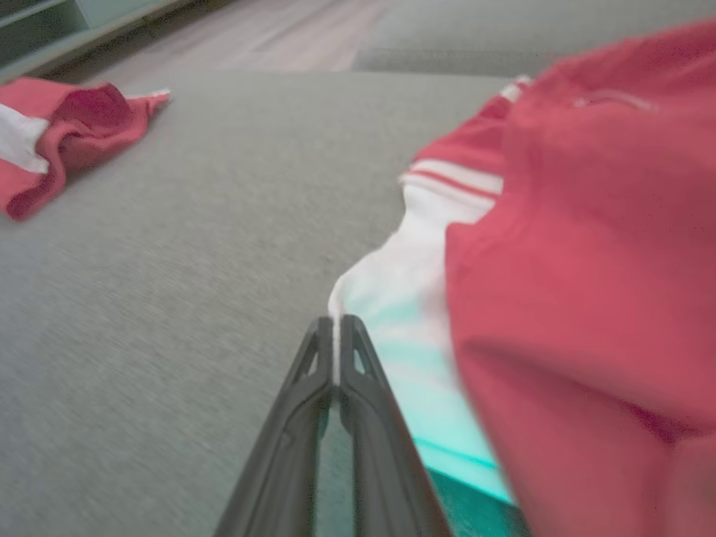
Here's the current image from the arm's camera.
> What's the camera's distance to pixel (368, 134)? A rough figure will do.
About 9 in
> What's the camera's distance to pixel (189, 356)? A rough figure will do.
About 5 in
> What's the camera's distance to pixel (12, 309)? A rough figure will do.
About 6 in
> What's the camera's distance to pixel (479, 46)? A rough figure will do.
About 17 in
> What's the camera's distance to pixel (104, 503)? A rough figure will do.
About 4 in
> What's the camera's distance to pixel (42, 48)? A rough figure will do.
About 63 in
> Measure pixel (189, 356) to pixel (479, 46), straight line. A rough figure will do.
About 18 in
